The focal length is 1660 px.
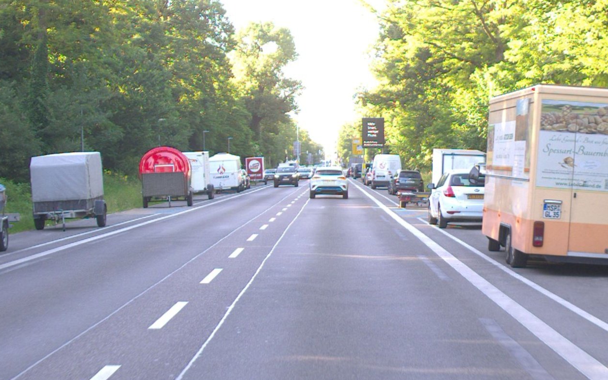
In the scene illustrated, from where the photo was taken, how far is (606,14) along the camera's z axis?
197 feet

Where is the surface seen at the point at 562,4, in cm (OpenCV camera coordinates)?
(967, -691, 6199)

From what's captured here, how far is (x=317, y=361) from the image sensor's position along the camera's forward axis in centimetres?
1284

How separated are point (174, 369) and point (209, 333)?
2.59 meters

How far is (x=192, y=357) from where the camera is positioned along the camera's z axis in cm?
1310

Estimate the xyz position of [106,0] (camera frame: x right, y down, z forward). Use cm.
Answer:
(-889, -847, 7499)

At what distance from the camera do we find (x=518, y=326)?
15.8 m

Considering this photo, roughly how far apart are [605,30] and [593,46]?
3899 mm

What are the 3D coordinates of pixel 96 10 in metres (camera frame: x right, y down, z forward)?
(-9.37, -8.02, 75.16)

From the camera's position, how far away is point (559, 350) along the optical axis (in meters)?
13.8

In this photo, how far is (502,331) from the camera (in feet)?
49.9

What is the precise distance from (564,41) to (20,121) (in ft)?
75.4

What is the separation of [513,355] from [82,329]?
4338mm

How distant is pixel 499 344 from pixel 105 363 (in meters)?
3.49

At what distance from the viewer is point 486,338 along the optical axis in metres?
14.7

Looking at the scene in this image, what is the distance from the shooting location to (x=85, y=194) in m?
44.1

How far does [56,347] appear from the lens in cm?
1396
